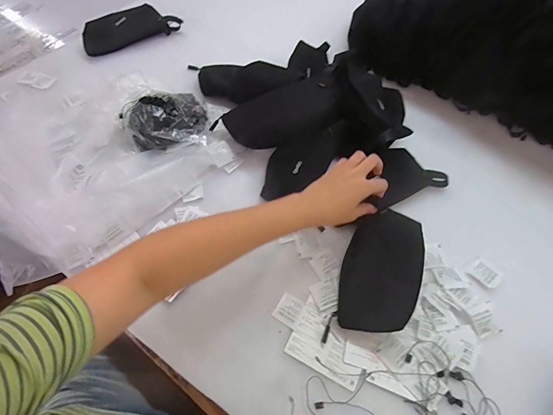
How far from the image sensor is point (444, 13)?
62.7cm

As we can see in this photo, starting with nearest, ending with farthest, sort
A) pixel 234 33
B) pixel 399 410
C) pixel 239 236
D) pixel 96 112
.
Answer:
1. pixel 239 236
2. pixel 399 410
3. pixel 96 112
4. pixel 234 33

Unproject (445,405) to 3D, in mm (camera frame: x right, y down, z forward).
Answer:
(211, 249, 442)

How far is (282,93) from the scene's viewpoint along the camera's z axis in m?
0.580

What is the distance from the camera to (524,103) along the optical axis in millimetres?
645

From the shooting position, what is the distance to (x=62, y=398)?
0.431 metres

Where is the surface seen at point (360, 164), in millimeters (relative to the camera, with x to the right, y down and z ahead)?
(116, -60, 478)

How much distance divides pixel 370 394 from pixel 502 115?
1.904 feet

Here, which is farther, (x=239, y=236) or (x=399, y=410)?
(x=399, y=410)

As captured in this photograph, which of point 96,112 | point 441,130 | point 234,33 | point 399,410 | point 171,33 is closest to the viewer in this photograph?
point 399,410

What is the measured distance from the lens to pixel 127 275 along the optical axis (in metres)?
0.305

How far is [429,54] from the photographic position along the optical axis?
690mm

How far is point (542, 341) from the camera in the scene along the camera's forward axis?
49.0cm

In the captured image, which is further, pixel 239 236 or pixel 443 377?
pixel 443 377

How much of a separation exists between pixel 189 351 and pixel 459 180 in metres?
0.527

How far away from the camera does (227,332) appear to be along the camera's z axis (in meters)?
0.465

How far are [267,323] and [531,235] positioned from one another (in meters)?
0.447

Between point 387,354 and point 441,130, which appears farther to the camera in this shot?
point 441,130

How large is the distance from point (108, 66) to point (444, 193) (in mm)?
755

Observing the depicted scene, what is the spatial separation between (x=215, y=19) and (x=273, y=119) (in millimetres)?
562

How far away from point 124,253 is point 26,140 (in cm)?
44.5

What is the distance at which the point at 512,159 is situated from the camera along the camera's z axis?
64.7 centimetres

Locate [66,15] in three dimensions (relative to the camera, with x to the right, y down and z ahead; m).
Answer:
(-0.575, -0.522, 0.864)
